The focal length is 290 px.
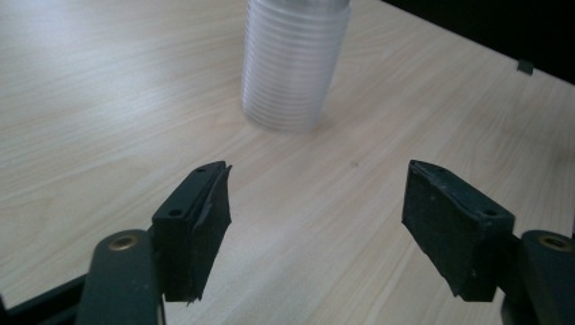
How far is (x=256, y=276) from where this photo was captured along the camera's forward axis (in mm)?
155

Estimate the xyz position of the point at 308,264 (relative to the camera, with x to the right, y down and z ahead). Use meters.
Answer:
(0.013, 0.058, 0.164)

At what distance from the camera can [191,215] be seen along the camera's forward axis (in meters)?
0.070

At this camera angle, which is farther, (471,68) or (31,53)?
(471,68)

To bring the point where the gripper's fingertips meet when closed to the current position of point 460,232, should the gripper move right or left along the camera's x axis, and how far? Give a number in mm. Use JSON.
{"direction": "right", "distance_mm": 32}

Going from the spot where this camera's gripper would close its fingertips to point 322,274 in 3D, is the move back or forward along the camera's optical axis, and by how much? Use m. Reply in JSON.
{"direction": "forward", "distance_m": 0.049}

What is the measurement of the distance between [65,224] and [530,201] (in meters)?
0.323

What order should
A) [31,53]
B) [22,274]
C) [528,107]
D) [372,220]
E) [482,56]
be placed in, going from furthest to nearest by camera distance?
[482,56]
[528,107]
[31,53]
[372,220]
[22,274]

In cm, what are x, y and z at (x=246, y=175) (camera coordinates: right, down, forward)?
(-2.7, 0.9, 20.1)

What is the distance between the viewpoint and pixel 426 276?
0.563ft

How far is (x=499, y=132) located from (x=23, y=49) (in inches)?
17.87

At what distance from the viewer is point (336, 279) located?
0.528 feet

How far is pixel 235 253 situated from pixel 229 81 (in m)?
0.171

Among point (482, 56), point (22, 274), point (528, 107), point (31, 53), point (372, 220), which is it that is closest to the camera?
point (22, 274)

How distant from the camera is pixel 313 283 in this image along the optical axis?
157 millimetres

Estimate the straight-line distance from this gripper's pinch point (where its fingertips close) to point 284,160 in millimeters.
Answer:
105

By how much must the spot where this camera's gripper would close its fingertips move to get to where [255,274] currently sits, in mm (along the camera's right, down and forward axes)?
(-27, 53, 43)

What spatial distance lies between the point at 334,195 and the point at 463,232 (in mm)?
131

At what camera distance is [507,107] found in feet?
1.099

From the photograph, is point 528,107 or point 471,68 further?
point 471,68

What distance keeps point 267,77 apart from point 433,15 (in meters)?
0.450

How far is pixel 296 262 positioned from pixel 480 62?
1.369ft

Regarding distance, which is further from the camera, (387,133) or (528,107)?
(528,107)

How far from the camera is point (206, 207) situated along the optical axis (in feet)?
0.258

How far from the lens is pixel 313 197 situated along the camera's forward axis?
198 millimetres

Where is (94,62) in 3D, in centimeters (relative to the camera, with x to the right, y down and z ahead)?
(-17.1, -8.9, 26.0)

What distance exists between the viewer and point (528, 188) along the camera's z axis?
0.242 meters
